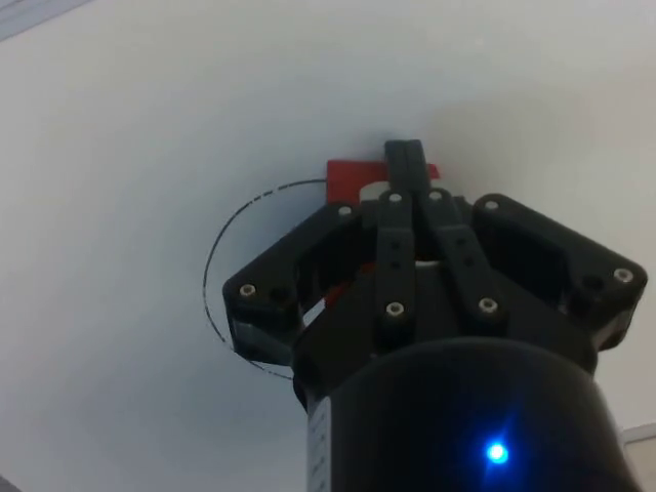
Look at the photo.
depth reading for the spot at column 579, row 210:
30.0 cm.
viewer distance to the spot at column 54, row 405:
39.0 cm.
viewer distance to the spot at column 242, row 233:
30.6 cm.
